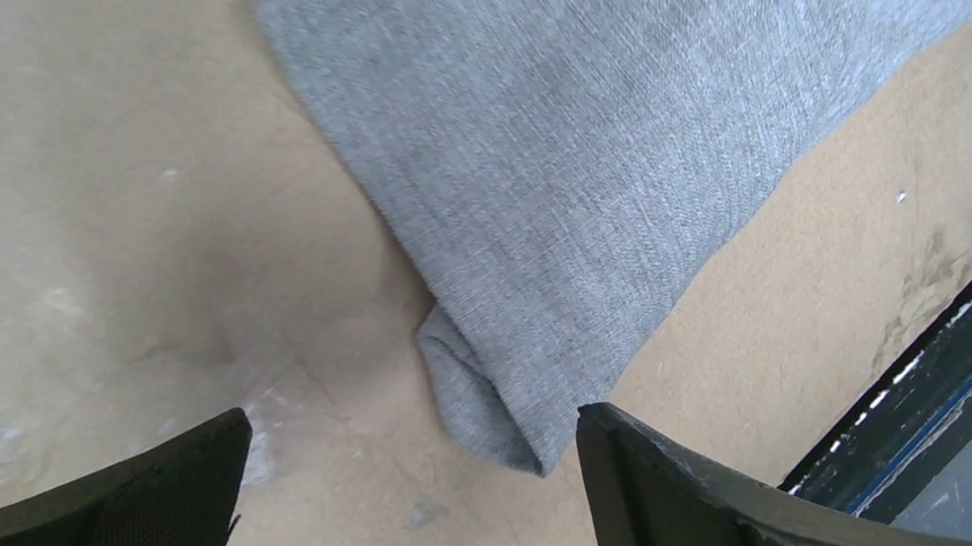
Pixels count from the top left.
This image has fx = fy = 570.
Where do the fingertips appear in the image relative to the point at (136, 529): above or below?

above

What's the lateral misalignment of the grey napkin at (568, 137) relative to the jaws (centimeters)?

4.0 to the right

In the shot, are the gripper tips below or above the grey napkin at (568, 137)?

below

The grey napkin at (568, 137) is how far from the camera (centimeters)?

15.5

